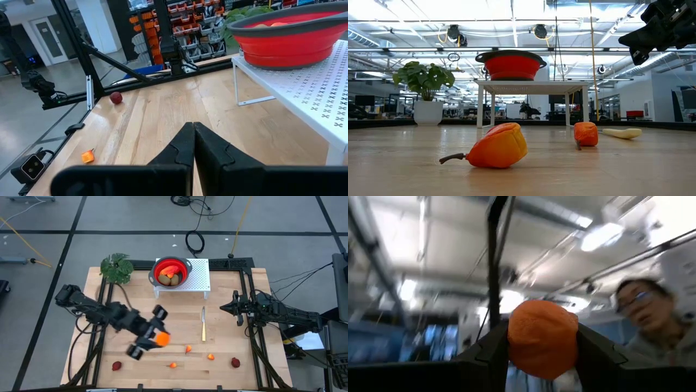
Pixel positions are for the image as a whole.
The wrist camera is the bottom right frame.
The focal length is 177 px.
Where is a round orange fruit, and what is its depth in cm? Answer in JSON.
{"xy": [542, 334], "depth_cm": 8.5}
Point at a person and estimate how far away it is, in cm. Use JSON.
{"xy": [652, 315], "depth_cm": 57.5}
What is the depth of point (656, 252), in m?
2.19
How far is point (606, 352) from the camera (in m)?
0.07
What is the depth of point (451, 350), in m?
4.34
